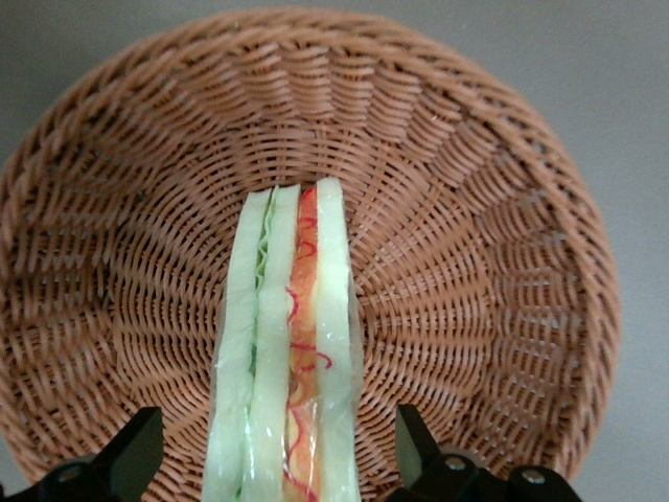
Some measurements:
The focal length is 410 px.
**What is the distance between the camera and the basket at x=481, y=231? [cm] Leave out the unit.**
21.0

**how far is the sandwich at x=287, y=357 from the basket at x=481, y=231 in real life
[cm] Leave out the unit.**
12.4

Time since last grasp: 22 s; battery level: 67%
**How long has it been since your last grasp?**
22 seconds.

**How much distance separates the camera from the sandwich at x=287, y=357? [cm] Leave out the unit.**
14.3

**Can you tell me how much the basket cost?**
I can't tell the basket's price from the picture.

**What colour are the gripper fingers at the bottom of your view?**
They are black.

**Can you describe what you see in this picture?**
I see a wrapped sandwich with layered fillings lying in a round brown woven basket on a grey surface, with two black gripper fingers at the bottom edge.

